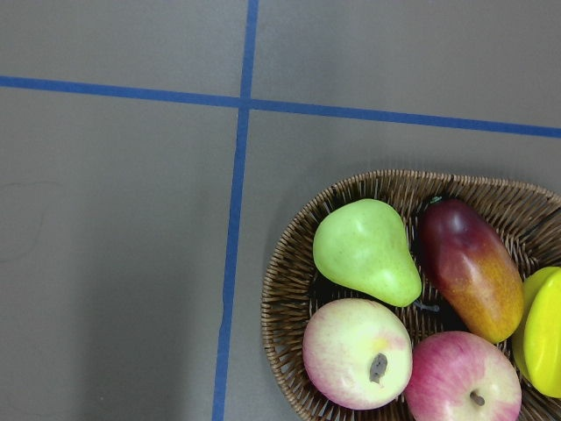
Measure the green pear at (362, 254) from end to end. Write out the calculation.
Actual size ≈ 7.3 cm
Edges: (347, 205), (376, 297)
Size in pixels = √((376 - 347)² + (297 - 205)²) = 96 px
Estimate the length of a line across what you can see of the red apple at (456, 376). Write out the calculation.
Actual size ≈ 7.2 cm
Edges: (411, 376), (516, 376)
Size in pixels = 516 - 411 = 105 px
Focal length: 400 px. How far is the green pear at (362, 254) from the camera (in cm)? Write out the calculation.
Depth = focal length × actual size / size in pixels = 400 × 7.3 / 96 = 30.4 cm
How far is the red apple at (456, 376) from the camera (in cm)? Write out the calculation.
Depth = focal length × actual size / size in pixels = 400 × 7.2 / 105 = 27.4 cm
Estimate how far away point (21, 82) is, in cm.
36.4
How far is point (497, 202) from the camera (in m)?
0.338
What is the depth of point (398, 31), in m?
0.394
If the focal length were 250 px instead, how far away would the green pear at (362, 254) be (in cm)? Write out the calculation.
Depth = focal length × actual size / size in pixels = 250 × 7.3 / 96 = 19.0 cm
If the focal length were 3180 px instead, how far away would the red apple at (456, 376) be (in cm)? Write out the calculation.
Depth = focal length × actual size / size in pixels = 3180 × 7.2 / 105 = 218.1 cm
